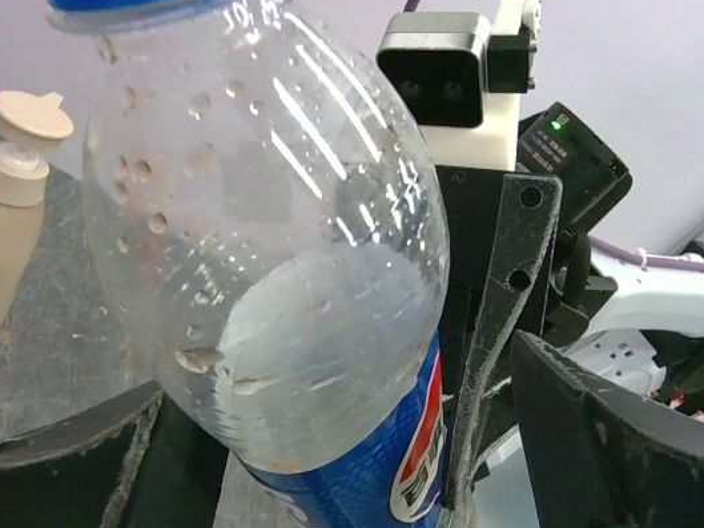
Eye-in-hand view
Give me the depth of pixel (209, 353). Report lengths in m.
0.073 m

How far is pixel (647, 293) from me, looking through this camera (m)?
0.375 m

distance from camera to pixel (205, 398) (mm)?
79 mm

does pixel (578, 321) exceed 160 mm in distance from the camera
Yes

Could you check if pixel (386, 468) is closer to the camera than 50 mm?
No

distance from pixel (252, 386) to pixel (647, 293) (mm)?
381 mm

